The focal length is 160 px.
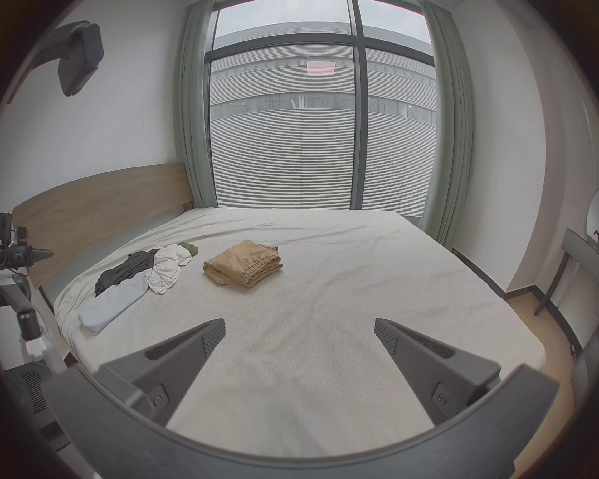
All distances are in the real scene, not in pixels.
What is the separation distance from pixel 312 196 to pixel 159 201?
133.5 cm

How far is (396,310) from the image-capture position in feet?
1.260

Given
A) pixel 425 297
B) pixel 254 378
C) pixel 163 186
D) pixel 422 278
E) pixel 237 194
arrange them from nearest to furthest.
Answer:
pixel 254 378 → pixel 425 297 → pixel 422 278 → pixel 163 186 → pixel 237 194

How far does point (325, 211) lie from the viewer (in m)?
1.278

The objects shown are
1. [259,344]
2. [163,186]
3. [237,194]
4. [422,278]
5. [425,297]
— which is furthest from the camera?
[237,194]

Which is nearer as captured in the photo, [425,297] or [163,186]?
[425,297]

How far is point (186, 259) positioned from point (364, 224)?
1.016 m

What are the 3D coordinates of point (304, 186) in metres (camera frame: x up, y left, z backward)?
(0.497, -0.054, -1.469)

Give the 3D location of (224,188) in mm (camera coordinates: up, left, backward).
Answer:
(522, 753, -1507)

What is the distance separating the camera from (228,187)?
4.931ft

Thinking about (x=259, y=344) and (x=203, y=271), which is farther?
(x=203, y=271)

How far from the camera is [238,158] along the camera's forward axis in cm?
139.6

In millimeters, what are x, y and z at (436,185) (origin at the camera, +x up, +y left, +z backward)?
(476, -1197, -1099)

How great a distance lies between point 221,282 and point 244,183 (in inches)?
48.72

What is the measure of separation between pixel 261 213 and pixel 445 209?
165.0cm

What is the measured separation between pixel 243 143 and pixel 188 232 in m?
0.983

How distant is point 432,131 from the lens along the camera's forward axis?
3.366ft

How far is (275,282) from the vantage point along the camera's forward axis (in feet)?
1.679

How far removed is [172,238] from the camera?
819 mm

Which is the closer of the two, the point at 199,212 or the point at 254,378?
the point at 254,378

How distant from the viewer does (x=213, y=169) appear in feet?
4.705

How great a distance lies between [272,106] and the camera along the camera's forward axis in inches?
46.68

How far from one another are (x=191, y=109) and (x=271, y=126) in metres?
0.759
